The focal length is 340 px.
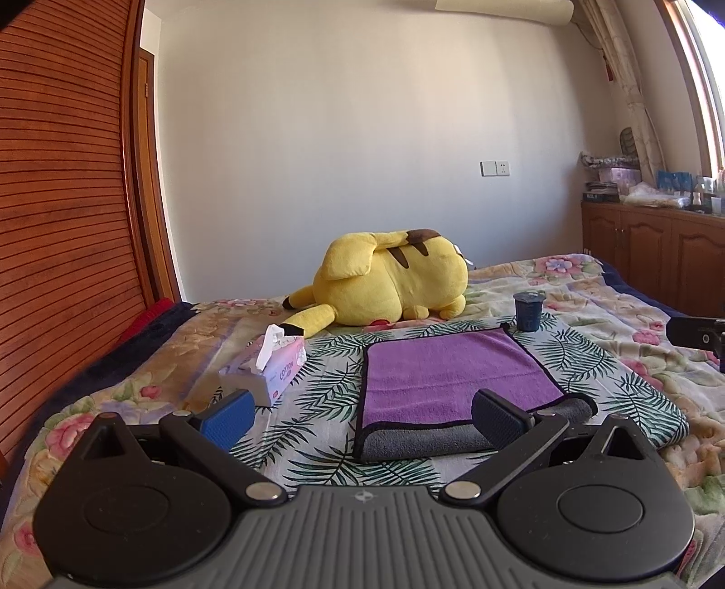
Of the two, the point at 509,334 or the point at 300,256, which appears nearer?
the point at 509,334

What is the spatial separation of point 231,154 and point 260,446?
1.699m

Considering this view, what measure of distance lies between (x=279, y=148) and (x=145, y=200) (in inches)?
38.44

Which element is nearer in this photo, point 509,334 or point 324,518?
point 324,518

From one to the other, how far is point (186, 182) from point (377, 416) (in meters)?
1.827

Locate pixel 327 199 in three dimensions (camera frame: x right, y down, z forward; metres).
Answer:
(-0.201, -0.597, 1.678)

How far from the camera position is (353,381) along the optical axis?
0.515 meters

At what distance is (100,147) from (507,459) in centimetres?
101.2

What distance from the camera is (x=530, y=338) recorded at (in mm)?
578

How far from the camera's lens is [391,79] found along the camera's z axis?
1.465 metres

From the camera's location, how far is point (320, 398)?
476 millimetres

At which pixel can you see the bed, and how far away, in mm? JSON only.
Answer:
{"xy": [635, 316], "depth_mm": 626}

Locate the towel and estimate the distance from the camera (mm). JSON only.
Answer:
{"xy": [449, 374], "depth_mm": 490}

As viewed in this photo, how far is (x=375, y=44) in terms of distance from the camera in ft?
4.561

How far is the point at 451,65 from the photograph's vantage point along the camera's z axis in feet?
4.684

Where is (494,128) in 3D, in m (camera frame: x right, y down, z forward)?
(0.697, -1.007, 1.541)

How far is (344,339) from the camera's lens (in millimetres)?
682

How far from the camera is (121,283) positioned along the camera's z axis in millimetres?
721

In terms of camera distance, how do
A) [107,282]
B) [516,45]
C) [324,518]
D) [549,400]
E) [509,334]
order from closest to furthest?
[324,518] < [549,400] < [509,334] < [107,282] < [516,45]
